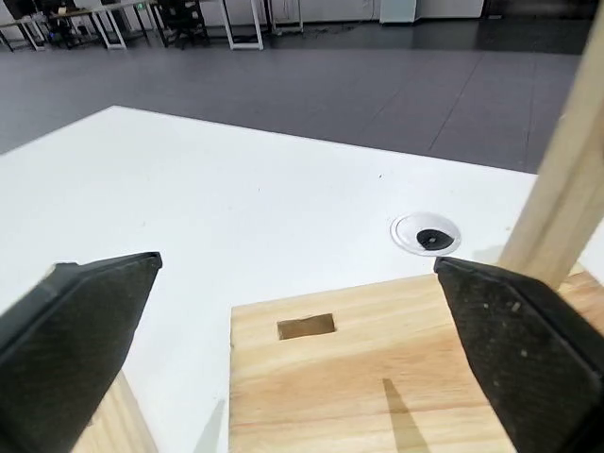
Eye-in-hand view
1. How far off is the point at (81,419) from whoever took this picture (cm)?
7.3 cm
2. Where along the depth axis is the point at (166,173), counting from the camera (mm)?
389 mm
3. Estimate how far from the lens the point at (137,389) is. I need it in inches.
7.2 in
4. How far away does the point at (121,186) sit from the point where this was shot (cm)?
37.7 cm
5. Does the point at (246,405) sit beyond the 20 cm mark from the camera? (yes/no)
no
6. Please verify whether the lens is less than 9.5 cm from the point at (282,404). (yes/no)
no
